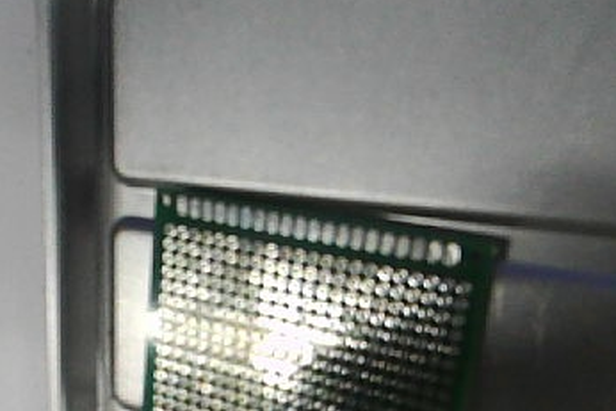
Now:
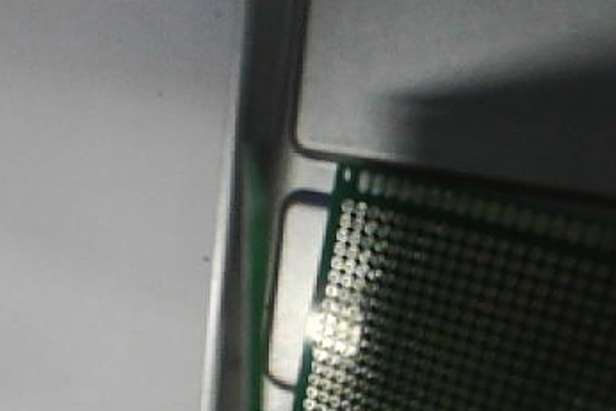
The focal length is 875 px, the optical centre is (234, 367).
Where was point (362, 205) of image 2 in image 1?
[182, 228]
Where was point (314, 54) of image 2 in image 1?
[122, 85]
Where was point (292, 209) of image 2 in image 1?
[120, 235]
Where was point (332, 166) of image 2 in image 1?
[151, 192]
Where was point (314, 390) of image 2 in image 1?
[159, 410]
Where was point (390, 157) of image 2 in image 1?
[203, 181]
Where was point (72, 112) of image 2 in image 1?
out of view
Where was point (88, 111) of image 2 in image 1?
out of view
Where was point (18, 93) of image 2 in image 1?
out of view
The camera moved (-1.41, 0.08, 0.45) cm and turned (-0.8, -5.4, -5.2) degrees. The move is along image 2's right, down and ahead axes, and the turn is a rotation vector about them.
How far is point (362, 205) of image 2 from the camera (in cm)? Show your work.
Same point in image 1: (182, 228)
Lens distortion: small
Corrected for the turn = (182, 228) rotated by (0.8, 5.4, 5.2) degrees = (278, 215)
Parallax in x = 278 − 362 = -84 px
Pixels from centre = 278 − 234 = 44 px
Depth = (focal length × move right − pixels from centre × move ahead) ÷ parallax = (875 × (-1.41) − 44 × 0.45) ÷ (-84) = (-1233.75 − 19.8) ÷ (-84) = -1253.55 ÷ (-84) = 14.9 cm
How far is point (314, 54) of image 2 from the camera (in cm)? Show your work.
Same point in image 1: (122, 85)
Lens distortion: small
Corrected for the turn = (122, 85) rotated by (0.8, 5.4, 5.2) degrees = (231, 68)
Parallax in x = 231 − 314 = -83 px
Pixels from centre = 231 − 234 = -3 px
Depth = (focal length × move right − pixels from centre × move ahead) ÷ parallax = (875 × (-1.41) − (-3) × 0.45) ÷ (-83) = (-1233.75 − (-1.35)) ÷ (-83) = -1232.4 ÷ (-83) = 14.8 cm
